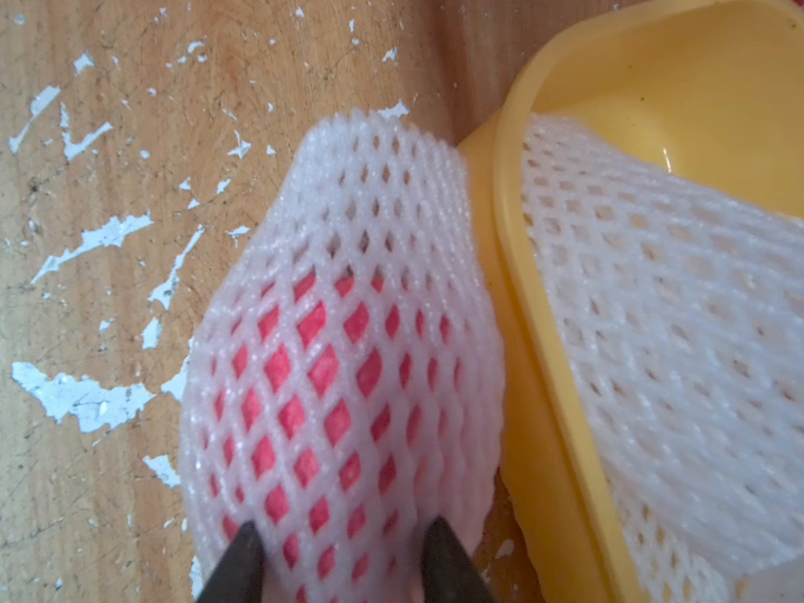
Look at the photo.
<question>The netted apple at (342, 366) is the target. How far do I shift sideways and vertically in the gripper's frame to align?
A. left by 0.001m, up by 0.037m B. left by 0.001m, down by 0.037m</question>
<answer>A</answer>
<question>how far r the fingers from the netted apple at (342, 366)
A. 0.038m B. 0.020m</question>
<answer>A</answer>
